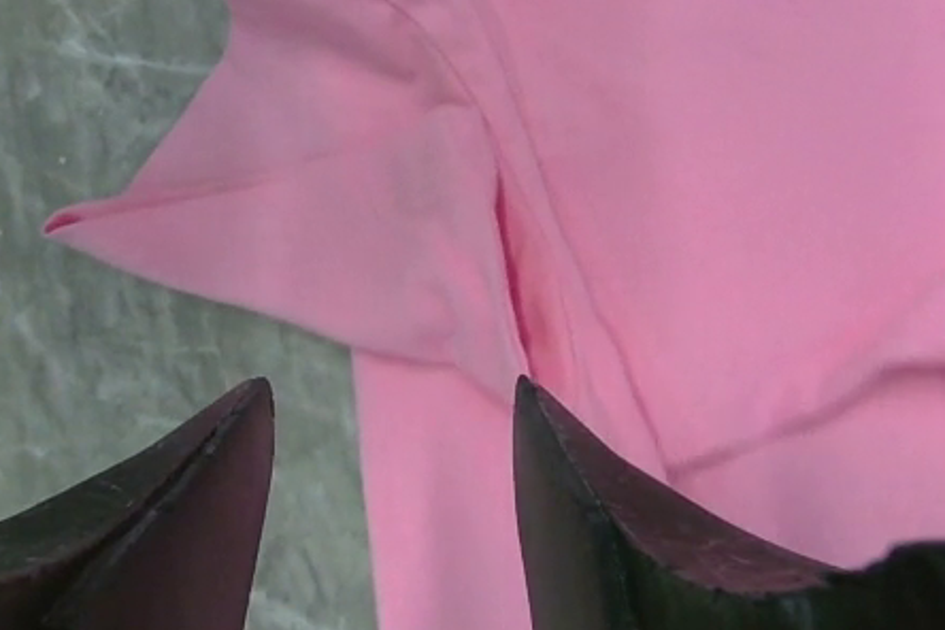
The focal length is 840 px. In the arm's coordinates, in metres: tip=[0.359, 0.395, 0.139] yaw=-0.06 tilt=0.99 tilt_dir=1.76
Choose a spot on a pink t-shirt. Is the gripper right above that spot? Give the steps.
Pink t-shirt: at (660, 101)
Going straight down, the gripper lands at: (540, 382)
Offset right in the picture ≈ 0.037 m
Offset up in the picture ≈ 0.084 m
Picture right, in the arm's axes = (cos(yaw), sin(yaw)) = (cos(-0.06), sin(-0.06)) = (0.998, -0.060)
Picture up, in the arm's axes = (-sin(yaw), cos(yaw)) = (0.060, 0.998)
Move = offset right × picture right + offset up × picture up = 0.037 × (0.998, -0.060) + 0.084 × (0.060, 0.998) = (0.042, 0.082) m
New position = tip + move = (0.359, 0.395) + (0.042, 0.082) = (0.401, 0.477) m
Distance to move = √(0.042² + 0.082²) = 0.092 m
Lined up (within 0.02 m)? 0.092 ≥ 0.02, so no
